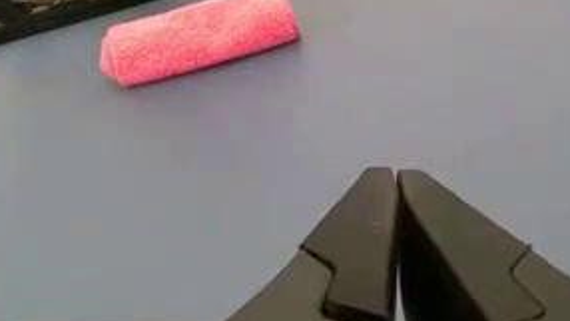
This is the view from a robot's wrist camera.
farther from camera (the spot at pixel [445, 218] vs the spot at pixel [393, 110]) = spot at pixel [393, 110]
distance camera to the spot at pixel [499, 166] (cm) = 35
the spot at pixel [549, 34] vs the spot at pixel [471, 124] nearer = spot at pixel [471, 124]
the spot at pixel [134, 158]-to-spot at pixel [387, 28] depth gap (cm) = 9
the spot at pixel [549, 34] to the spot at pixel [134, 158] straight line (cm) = 31
